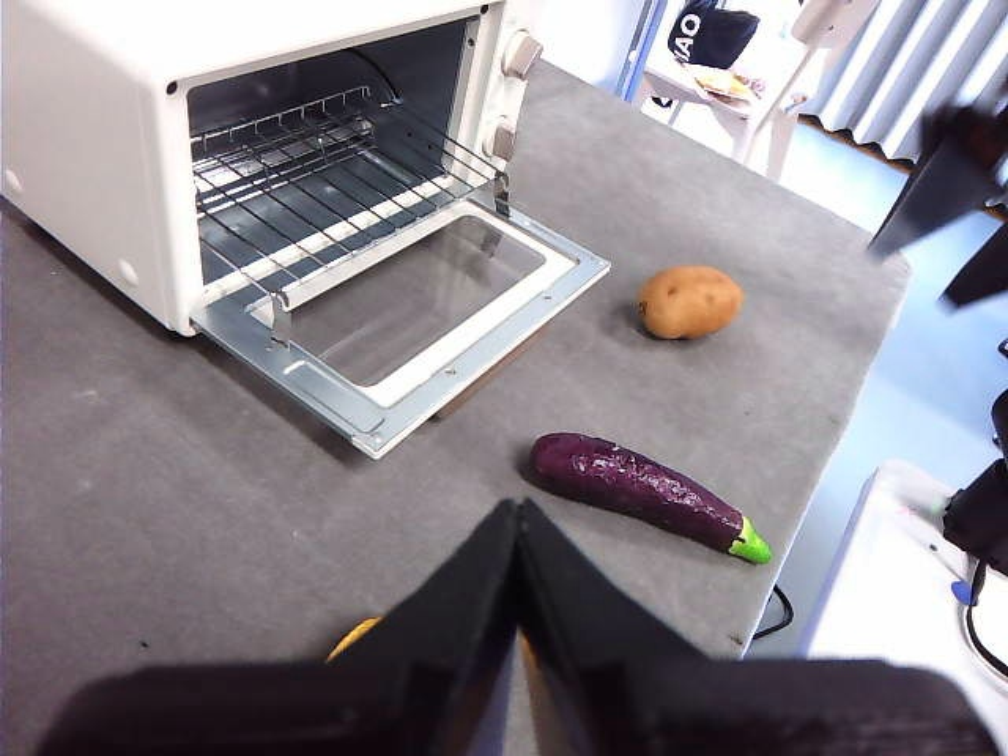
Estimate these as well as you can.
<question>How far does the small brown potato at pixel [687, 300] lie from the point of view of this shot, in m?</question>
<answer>Approx. 0.591 meters.</answer>
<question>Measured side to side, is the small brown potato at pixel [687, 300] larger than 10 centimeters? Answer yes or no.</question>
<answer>No.</answer>
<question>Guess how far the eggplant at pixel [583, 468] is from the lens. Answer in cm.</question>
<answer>Approx. 46.1 centimeters.</answer>
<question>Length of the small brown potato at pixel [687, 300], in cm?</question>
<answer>Approx. 8.7 centimeters.</answer>
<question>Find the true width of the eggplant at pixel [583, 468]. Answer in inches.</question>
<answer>Approx. 1.5 inches.</answer>
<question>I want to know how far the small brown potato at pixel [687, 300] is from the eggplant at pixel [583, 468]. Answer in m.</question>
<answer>Approx. 0.204 meters.</answer>
